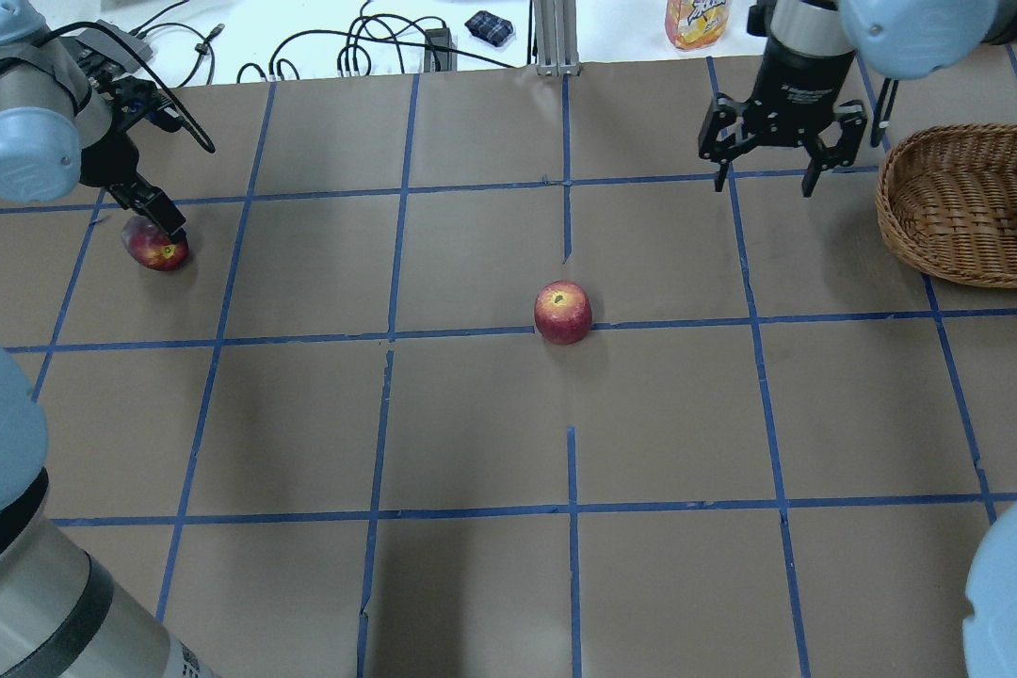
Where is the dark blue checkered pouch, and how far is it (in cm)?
(493, 30), 120.9 cm
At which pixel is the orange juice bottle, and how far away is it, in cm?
(688, 24), 115.2 cm
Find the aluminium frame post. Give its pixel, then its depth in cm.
(555, 20), 96.9 cm
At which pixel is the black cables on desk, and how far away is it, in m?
(378, 44), 1.231 m
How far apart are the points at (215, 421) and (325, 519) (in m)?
0.210
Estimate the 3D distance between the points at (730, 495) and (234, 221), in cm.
80.8
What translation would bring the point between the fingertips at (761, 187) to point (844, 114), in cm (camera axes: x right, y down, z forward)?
4.9, -4.8, -8.8
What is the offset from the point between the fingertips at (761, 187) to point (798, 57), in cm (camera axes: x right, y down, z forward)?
-1.9, -7.1, -15.6
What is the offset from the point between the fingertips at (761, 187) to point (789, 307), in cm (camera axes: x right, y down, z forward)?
9.4, 11.8, 17.9
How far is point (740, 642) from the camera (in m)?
0.716
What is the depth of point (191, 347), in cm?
90.3
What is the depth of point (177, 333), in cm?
91.0
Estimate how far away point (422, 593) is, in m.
0.755
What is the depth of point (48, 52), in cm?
59.2
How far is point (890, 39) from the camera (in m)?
0.392
